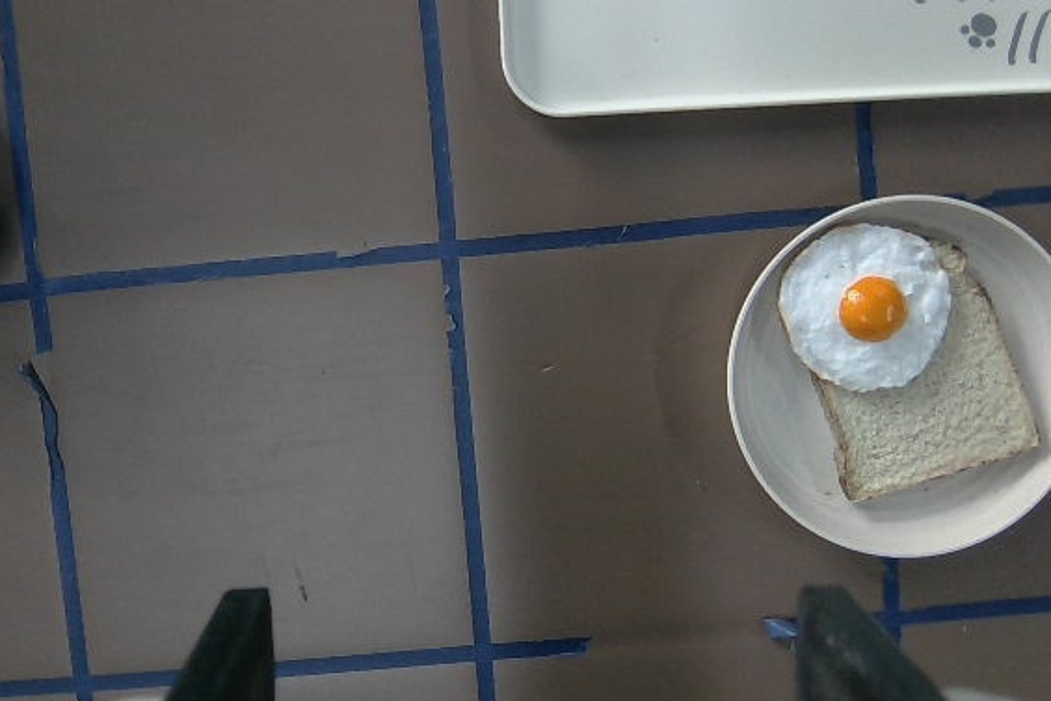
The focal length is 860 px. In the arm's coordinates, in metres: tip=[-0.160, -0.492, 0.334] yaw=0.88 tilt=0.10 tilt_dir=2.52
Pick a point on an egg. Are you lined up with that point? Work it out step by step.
Egg: pixel (867, 292)
Going straight down, the gripper lands at: (492, 392)
Gap right in the image ~ 0.200 m
Gap up in the image ~ 0.052 m
Image right, in the arm's axes = (cos(yaw), sin(yaw)) = (cos(0.88), sin(0.88)) = (0.637, 0.771)
Image up, in the arm's axes = (-sin(yaw), cos(yaw)) = (-0.771, 0.637)
Move = gap right * image right + gap up * image up = 0.200 * (0.637, 0.771) + 0.052 * (-0.771, 0.637) = (0.087, 0.187) m
Target = tip + move = (-0.160, -0.492) + (0.087, 0.187) = (-0.073, -0.305) m
Distance to move = sqrt(0.087**2 + 0.187**2) = 0.206 m
Lined up (within 0.02 m)? 0.206 >= 0.02, so no
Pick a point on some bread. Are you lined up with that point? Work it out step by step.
Bread: pixel (962, 417)
Going straight down, the gripper lands at: (492, 392)
Gap right in the image ~ 0.258 m
Gap up in the image ~ -0.018 m
Image right, in the arm's axes = (cos(yaw), sin(yaw)) = (cos(0.88), sin(0.88)) = (0.637, 0.771)
Image up, in the arm's axes = (-sin(yaw), cos(yaw)) = (-0.771, 0.637)
Move = gap right * image right + gap up * image up = 0.258 * (0.637, 0.771) + (-0.018) * (-0.771, 0.637) = (0.178, 0.187) m
Target = tip + move = (-0.160, -0.492) + (0.178, 0.187) = (0.018, -0.305) m
Distance to move = sqrt(0.178**2 + 0.187**2) = 0.258 m
Lined up (within 0.02 m)? 0.258 >= 0.02, so no
